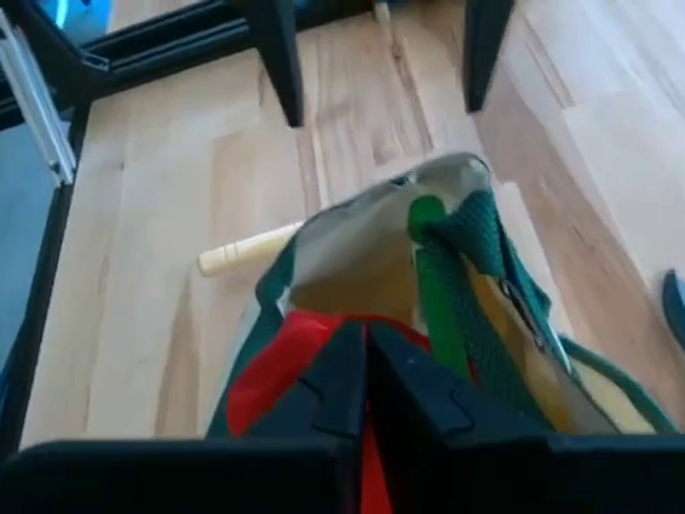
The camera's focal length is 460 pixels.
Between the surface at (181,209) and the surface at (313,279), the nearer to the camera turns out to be the surface at (313,279).
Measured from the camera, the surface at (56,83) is 43.2 cm away.
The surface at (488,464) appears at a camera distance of 4.4 cm.
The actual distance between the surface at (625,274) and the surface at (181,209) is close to 31.1 cm.
